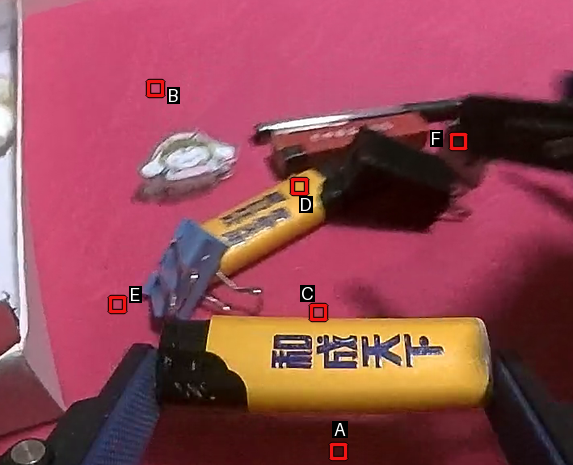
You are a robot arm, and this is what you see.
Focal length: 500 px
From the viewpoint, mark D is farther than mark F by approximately 6.7 cm.
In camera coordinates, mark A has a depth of 13.9 cm.
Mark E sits 17.2 cm from the camera.
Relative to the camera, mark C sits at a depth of 17.4 cm.
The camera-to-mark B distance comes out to 27.4 cm.
